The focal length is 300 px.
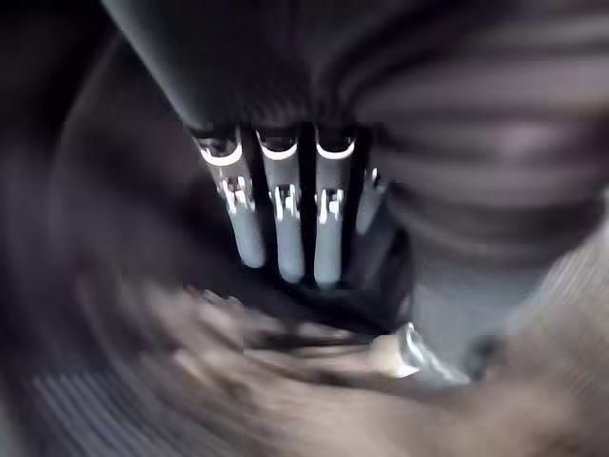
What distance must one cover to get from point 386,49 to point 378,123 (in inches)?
0.56

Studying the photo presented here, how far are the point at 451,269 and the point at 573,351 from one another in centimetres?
12.5

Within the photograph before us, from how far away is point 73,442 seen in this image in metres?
0.108

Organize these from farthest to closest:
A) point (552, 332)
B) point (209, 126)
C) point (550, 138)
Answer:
point (552, 332) → point (209, 126) → point (550, 138)

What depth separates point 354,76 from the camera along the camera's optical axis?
0.066m

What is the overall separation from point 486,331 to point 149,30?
0.098 m

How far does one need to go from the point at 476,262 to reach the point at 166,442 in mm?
120

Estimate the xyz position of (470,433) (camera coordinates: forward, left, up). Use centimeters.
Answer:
(13.1, -7.0, -8.3)

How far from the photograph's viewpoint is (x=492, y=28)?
52mm

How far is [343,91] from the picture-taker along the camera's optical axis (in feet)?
0.232

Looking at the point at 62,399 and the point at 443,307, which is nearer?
the point at 443,307

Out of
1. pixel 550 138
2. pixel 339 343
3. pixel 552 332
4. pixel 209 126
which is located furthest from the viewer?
pixel 552 332

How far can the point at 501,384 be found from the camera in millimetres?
136

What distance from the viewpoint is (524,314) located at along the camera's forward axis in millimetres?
141

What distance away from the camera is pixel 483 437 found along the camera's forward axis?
0.430 ft

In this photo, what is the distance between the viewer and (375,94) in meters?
0.067

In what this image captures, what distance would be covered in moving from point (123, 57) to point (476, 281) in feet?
0.467

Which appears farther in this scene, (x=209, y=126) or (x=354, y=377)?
(x=354, y=377)

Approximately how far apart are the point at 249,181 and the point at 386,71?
4.2 cm

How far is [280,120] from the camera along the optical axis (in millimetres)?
71

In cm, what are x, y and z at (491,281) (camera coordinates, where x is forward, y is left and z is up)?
(6.6, -4.0, -0.8)

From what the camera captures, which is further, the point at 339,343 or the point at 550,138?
the point at 339,343

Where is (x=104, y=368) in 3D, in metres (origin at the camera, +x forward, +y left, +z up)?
(0.106, 0.074, -0.044)
